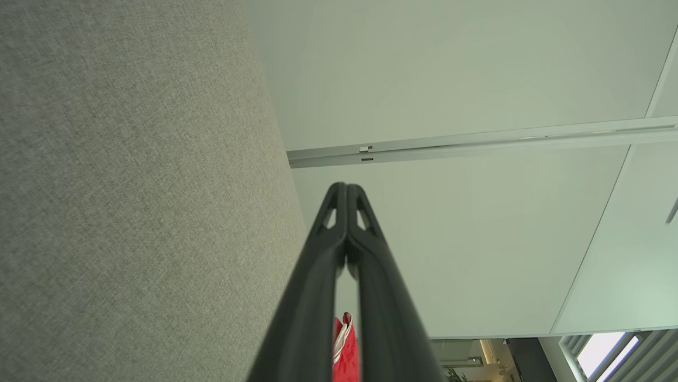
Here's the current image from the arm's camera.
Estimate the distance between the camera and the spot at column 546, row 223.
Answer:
77.7 cm
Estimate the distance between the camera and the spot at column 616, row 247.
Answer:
83.9 cm
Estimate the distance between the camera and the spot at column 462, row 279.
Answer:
91.7 cm
